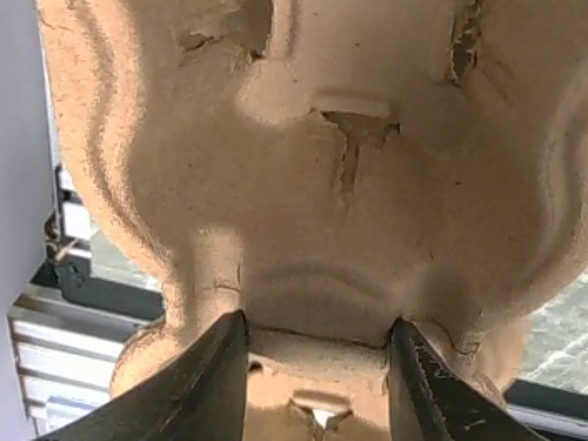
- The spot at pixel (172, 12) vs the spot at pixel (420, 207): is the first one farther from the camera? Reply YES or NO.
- NO
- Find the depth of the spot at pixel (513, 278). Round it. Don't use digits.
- thirteen centimetres
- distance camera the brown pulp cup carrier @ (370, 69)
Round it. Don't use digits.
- fifteen centimetres
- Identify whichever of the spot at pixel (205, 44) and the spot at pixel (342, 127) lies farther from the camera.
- the spot at pixel (342, 127)
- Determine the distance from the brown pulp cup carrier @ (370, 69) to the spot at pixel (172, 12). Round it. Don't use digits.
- five centimetres
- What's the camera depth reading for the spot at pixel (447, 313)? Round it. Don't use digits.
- fourteen centimetres
